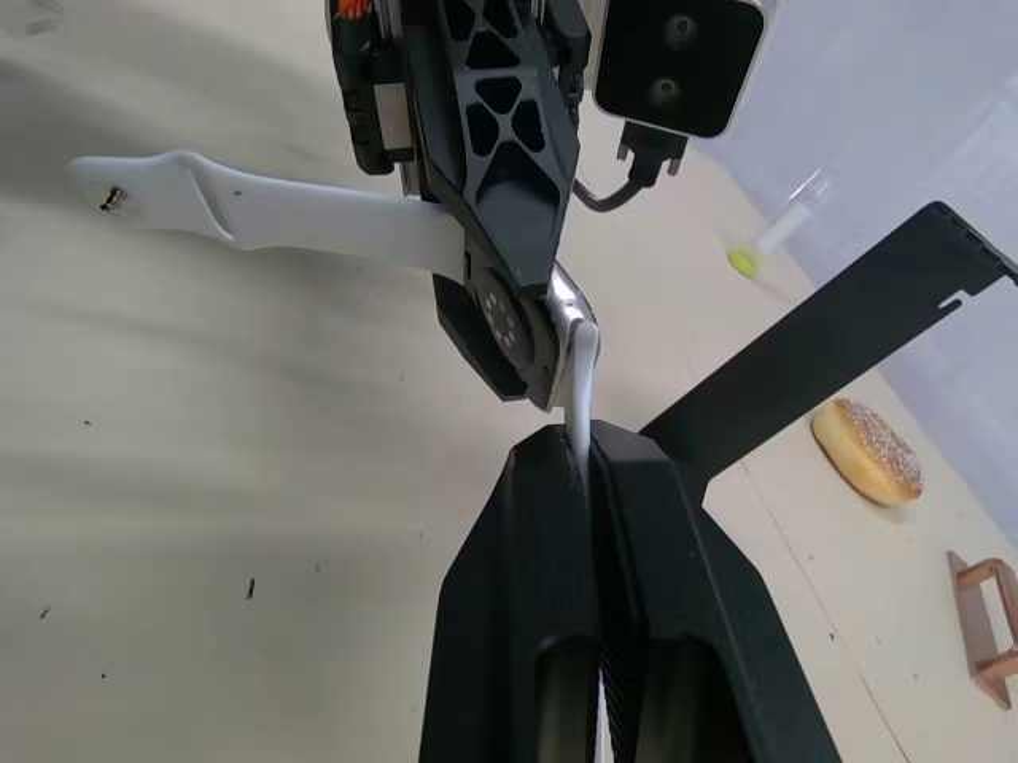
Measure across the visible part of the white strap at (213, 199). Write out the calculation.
Actual size: about 7.8 cm
Edge pixels: (68, 169), (463, 253)
Apparent size = sqrt((463 - 68)^2 + (253 - 169)^2) = 404 px
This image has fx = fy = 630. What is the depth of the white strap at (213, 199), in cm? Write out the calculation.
Depth = focal length * actual size / apparent size = 630 * 7.8 / 404 = 12.2 cm
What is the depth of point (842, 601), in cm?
34.7
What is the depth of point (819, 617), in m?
0.324
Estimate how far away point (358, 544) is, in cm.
19.3
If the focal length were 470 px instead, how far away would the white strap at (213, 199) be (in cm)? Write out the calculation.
Depth = focal length * actual size / apparent size = 470 * 7.8 / 404 = 9.1 cm
